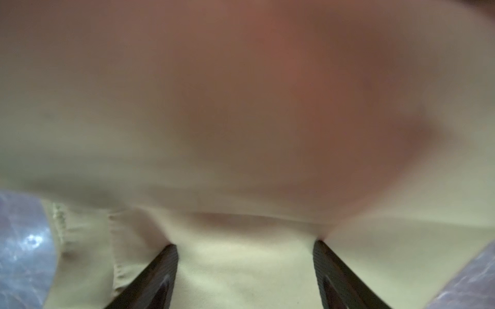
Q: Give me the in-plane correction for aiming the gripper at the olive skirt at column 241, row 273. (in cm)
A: Left by 0.3 centimeters, down by 2.0 centimeters.
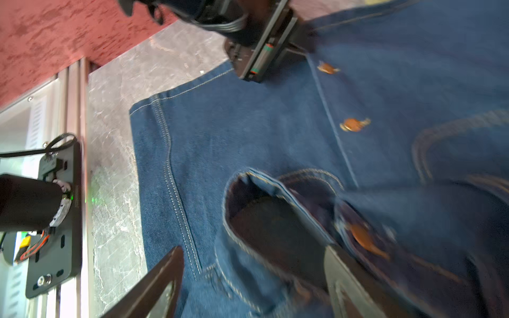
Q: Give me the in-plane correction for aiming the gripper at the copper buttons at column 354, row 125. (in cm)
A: Right by 10.7 centimeters, up by 3.1 centimeters.
